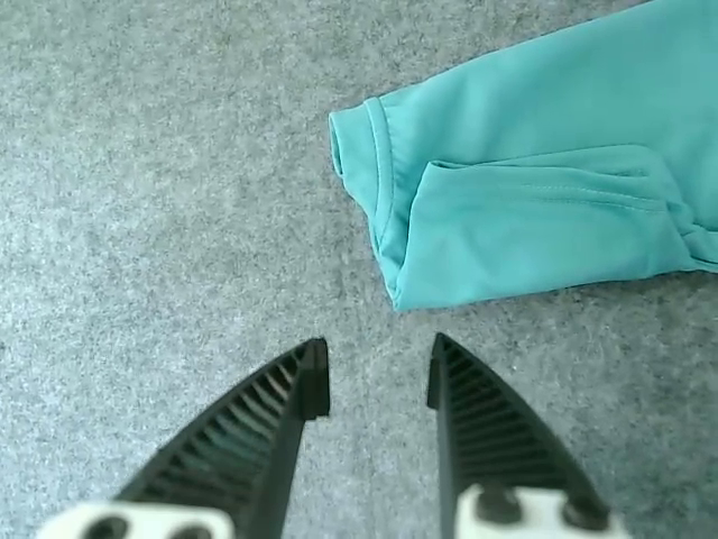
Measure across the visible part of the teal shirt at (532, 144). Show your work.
Actual size ≈ 12.3 cm
Endpoints: (520, 44), (551, 288)
Apparent size = √((551 − 520)² + (288 − 44)²) = 246 px
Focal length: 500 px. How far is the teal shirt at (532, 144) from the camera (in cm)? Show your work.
Distance from the camera = focal length × actual size ÷ apparent size = 500 × 12.3 ÷ 246 = 25.0 cm
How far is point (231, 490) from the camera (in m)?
0.08
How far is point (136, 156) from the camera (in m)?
0.33
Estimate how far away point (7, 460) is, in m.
0.33
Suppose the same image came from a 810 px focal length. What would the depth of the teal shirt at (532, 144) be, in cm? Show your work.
Distance from the camera = focal length × actual size ÷ apparent size = 810 × 12.3 ÷ 246 = 40.5 cm
